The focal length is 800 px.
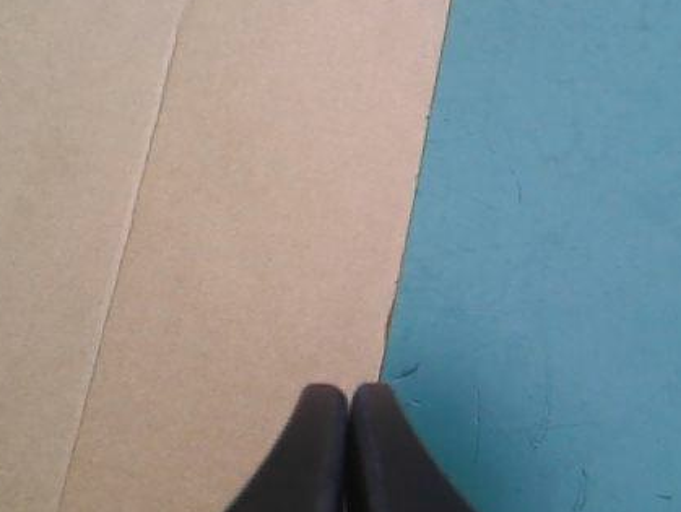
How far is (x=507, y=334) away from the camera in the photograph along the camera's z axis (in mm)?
271

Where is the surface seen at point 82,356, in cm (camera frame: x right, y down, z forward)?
(-9.1, 3.5, 28.3)

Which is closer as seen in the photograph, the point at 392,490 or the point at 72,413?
the point at 392,490

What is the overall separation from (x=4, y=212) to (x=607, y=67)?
0.223 m

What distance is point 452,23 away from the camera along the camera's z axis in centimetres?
29.1

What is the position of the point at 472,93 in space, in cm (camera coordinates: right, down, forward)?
(4.7, -5.8, 28.6)

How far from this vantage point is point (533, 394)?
26.7 cm

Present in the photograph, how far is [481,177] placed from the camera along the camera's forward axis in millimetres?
281

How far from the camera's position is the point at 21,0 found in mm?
308

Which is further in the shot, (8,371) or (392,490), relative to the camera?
(8,371)

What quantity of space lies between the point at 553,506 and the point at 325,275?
10.5 centimetres

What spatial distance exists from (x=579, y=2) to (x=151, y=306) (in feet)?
0.616

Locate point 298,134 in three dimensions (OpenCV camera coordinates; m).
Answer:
(-0.015, -0.044, 0.290)

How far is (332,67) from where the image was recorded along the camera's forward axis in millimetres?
293

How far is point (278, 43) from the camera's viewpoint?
29.7cm

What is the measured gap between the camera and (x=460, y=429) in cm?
26.8

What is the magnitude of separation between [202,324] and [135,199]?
5.3 centimetres

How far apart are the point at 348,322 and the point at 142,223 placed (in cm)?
8.3

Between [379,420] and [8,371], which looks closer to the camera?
[379,420]

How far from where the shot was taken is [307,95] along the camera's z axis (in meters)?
0.292

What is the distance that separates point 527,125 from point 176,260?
0.437 ft
